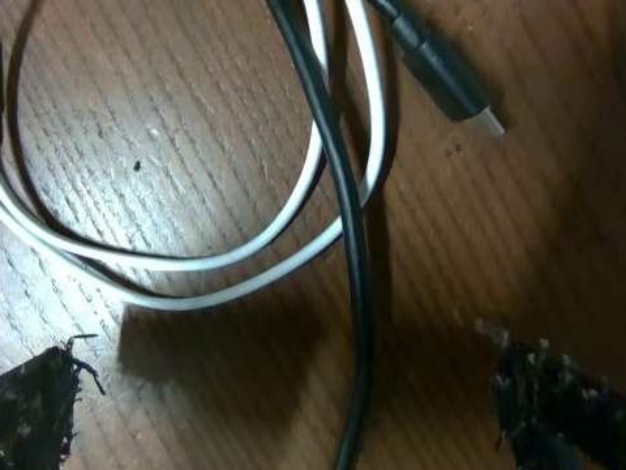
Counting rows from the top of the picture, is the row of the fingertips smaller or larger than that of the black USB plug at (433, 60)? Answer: The row number is larger for the fingertips.
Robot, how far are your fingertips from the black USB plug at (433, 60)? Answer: I estimate 7.7 centimetres.
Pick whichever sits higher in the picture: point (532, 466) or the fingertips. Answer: In the picture, the fingertips appear higher than point (532, 466).
